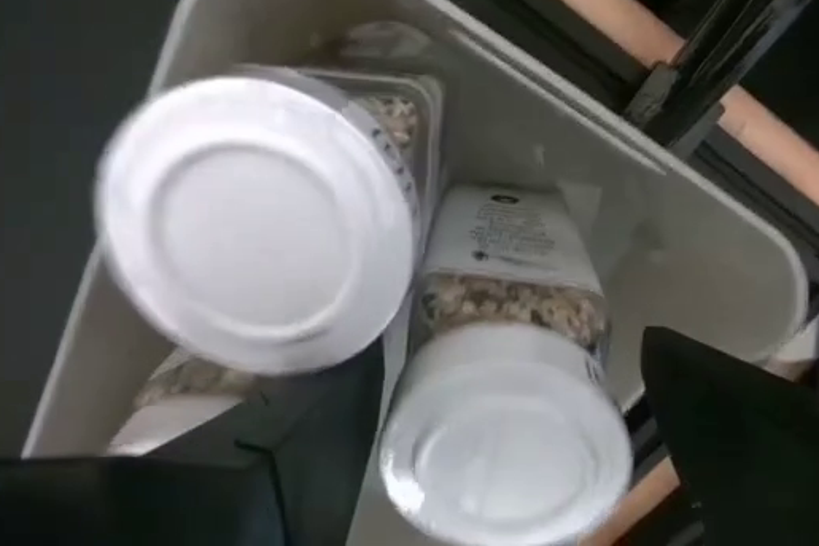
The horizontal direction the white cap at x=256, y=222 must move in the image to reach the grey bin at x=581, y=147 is right.
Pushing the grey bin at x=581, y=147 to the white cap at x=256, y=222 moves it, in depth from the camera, closer
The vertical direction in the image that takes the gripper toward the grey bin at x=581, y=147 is up.
